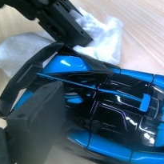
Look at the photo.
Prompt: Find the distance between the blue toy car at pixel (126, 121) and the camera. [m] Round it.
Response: About 0.10 m

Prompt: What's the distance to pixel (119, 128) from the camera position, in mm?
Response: About 97 mm

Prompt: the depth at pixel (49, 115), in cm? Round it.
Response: About 7 cm

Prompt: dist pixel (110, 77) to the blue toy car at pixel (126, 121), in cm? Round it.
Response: About 3 cm

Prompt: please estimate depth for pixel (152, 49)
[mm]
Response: About 166 mm

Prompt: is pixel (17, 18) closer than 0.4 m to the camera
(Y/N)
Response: Y

